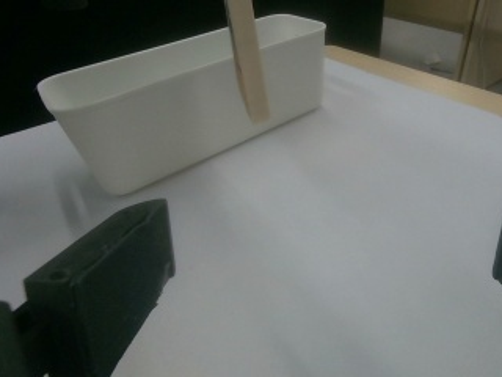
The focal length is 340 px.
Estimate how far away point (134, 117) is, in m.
0.284
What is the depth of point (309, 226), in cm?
27.5
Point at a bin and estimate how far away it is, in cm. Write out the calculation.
Position in the image: (165, 118)
Edge pixels: (73, 142), (325, 32)
Span in the image = √((325 - 73)² + (142 - 32)²) = 275 px
True span ≈ 26.3 cm
Distance = focal length · true span / span in the image = 340 · 26.3 / 275 = 32.5 cm
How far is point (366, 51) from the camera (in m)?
1.380
